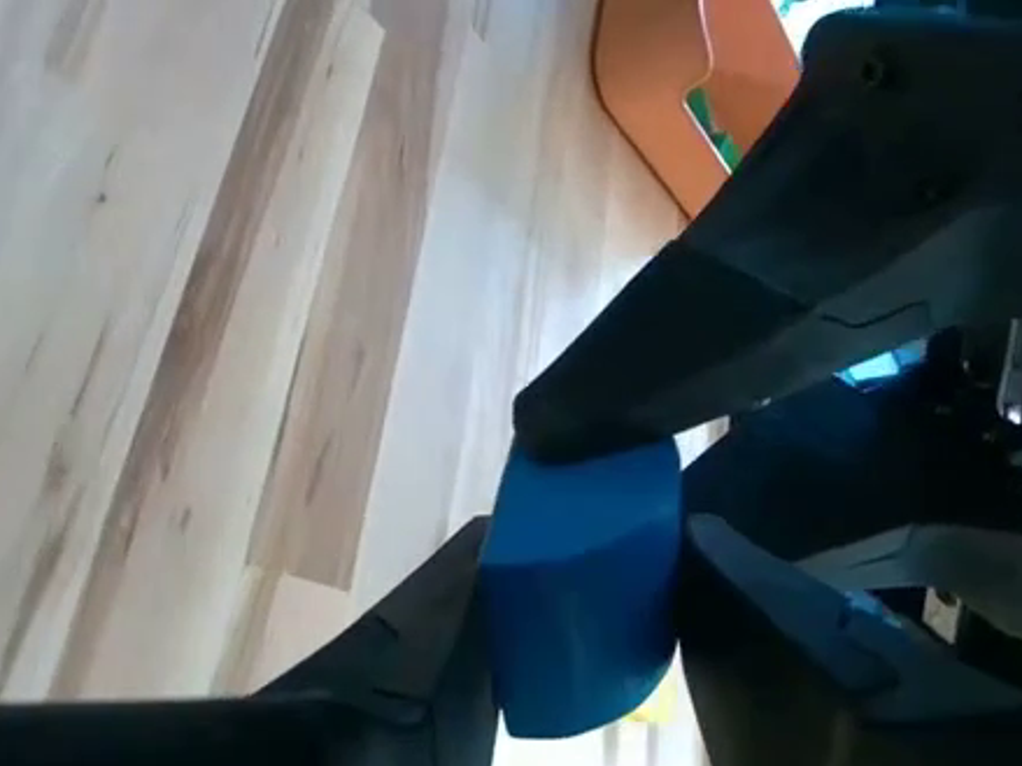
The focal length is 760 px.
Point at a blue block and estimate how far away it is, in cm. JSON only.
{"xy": [580, 557], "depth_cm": 8.3}
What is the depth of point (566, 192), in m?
0.416
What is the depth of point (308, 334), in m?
0.265
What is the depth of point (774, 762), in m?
0.072
